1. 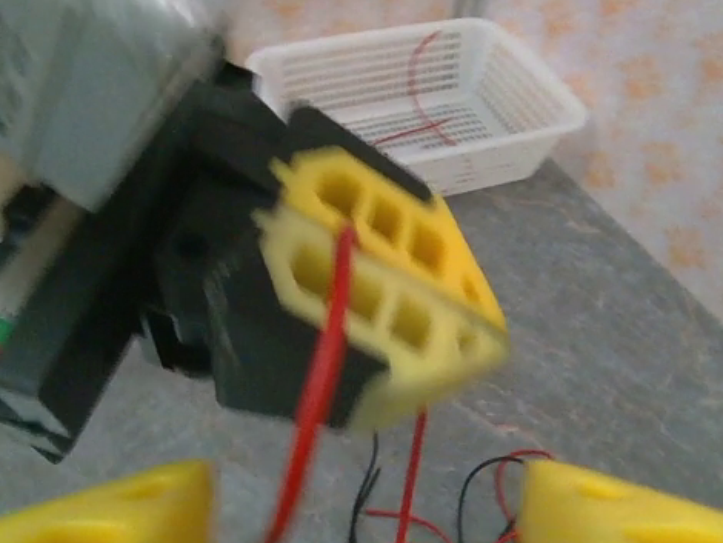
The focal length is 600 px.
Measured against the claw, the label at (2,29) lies left.
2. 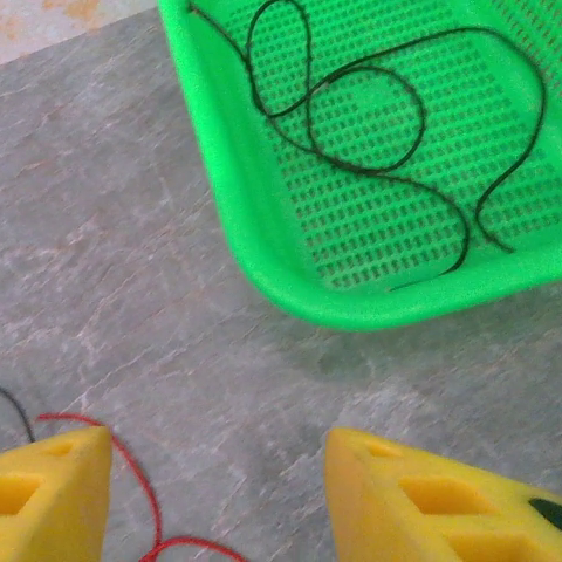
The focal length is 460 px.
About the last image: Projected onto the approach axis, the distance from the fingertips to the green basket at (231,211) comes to 0.151 m.
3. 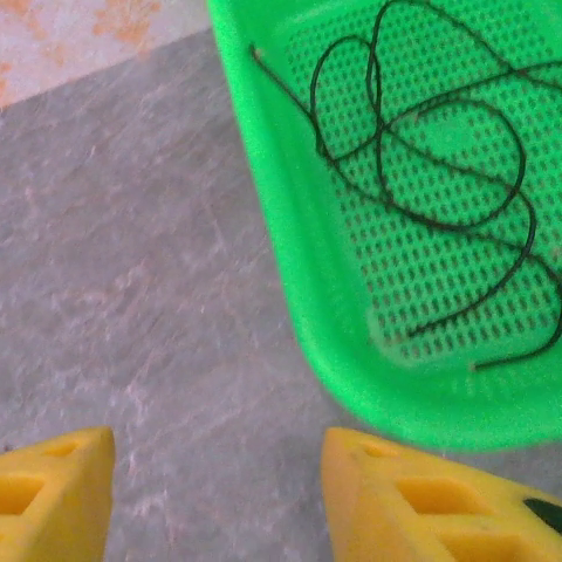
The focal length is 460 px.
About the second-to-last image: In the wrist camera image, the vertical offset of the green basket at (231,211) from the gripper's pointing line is 0.002 m up.
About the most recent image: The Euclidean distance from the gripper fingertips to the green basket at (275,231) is 0.141 m.
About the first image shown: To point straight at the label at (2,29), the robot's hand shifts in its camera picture up.
